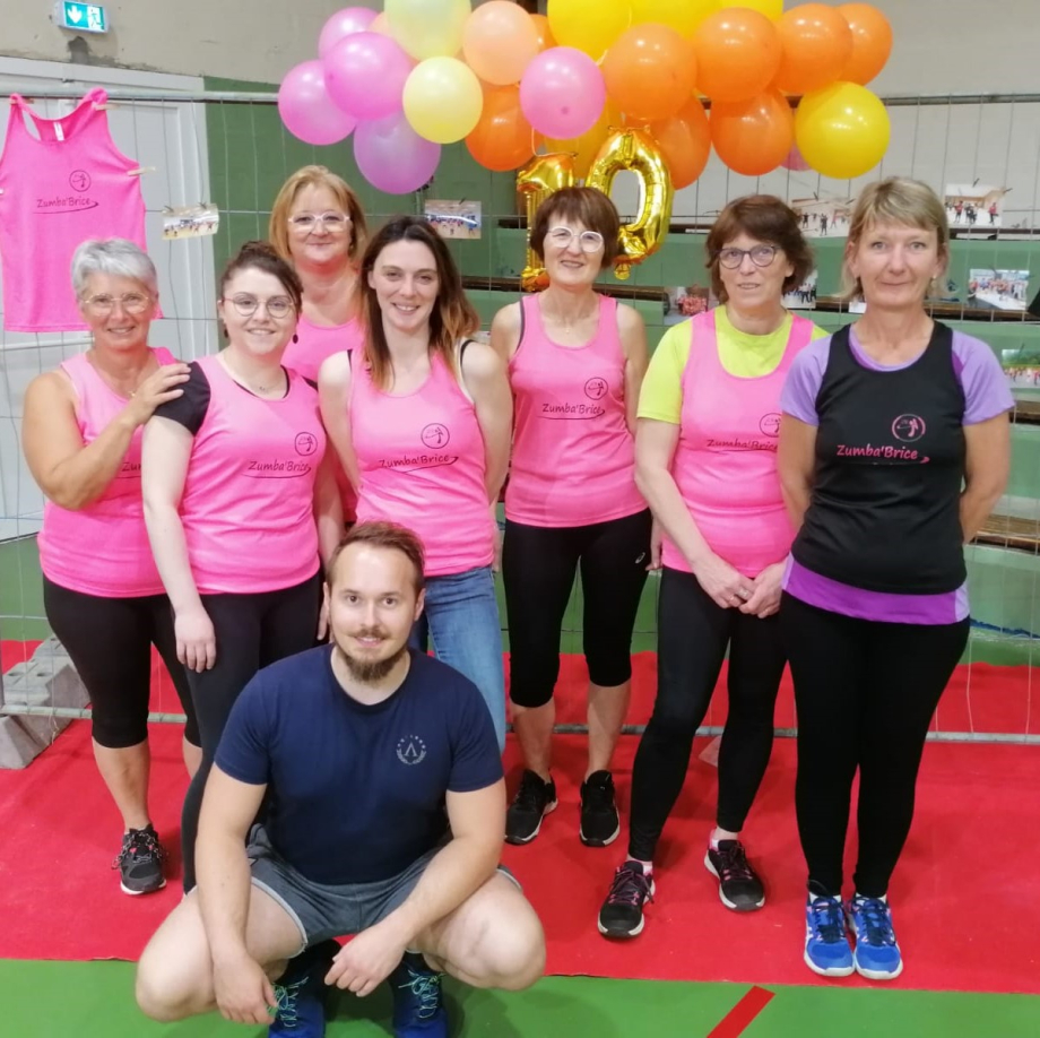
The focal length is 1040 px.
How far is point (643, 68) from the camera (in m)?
2.389
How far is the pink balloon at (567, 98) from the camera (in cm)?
239.8
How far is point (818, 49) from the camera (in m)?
2.434
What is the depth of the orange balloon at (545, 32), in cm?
261.7
